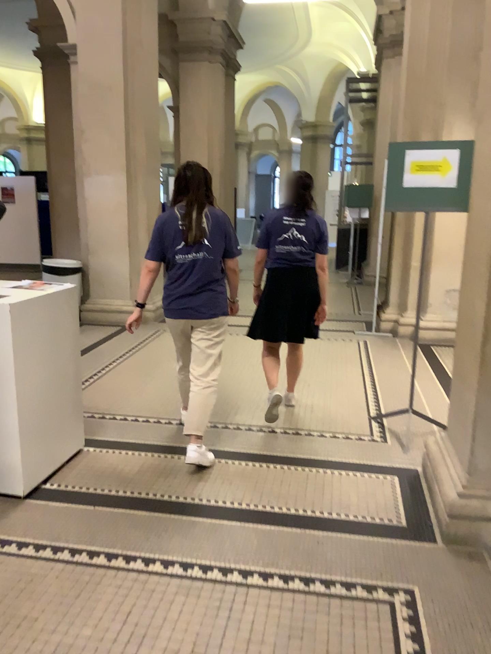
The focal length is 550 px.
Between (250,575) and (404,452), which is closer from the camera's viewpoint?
(250,575)

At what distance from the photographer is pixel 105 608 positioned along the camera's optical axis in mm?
1986

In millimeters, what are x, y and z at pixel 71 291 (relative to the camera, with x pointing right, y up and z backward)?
(-960, 159, -3031)

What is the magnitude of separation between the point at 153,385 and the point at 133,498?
65.2 inches

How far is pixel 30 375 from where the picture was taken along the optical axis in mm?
2648

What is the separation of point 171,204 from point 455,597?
229 cm

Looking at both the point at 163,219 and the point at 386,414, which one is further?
the point at 386,414

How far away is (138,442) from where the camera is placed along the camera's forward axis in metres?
3.38

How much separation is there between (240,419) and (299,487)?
98cm

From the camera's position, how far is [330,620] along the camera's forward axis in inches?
76.9

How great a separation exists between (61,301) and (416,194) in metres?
2.14

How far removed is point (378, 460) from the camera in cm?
315

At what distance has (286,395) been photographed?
4035mm

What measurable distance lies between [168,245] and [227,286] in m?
0.40

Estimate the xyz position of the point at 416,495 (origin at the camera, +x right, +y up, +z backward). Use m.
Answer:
(0.88, -0.90, -2.78)

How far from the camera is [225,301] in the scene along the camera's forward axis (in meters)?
3.08

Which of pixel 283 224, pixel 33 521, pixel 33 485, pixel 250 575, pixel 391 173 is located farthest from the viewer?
pixel 283 224

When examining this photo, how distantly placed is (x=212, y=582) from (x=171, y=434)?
144cm

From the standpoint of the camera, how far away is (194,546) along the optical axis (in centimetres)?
235

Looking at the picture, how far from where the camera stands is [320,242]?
3.59 m

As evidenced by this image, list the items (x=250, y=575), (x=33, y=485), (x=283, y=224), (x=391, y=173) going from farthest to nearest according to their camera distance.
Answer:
(x=283, y=224) → (x=391, y=173) → (x=33, y=485) → (x=250, y=575)

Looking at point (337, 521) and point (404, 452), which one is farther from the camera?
point (404, 452)

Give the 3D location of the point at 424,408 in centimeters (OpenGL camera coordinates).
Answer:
(113, -56, -343)
